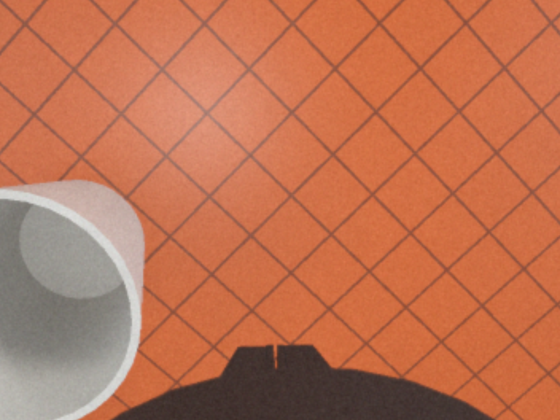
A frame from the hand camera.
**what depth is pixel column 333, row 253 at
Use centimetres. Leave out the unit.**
27.8

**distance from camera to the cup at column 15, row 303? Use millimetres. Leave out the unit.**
247

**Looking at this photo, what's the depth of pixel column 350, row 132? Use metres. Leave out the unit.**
0.265

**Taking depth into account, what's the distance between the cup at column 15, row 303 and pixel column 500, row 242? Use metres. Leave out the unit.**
0.229

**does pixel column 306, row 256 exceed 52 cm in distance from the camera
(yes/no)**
no

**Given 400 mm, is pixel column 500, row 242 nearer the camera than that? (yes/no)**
yes

